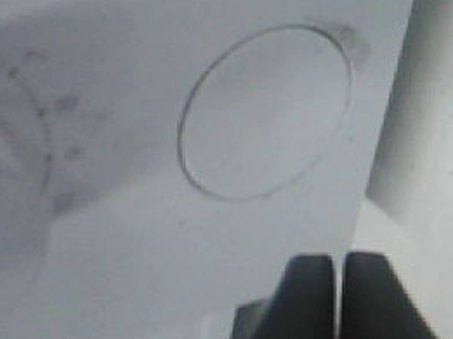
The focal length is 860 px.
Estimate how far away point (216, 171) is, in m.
0.15
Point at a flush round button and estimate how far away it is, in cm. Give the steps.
Pixel: (268, 105)
Opposite edges: (195, 183), (333, 44)
Apparent size = √((333 − 195)² + (183 − 44)²) = 196 px
Real size ≈ 3.4 cm
Distance = focal length × real size ÷ apparent size = 860 × 3.4 ÷ 196 = 14.9 cm
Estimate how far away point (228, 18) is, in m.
0.14
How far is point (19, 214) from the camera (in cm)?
11.0
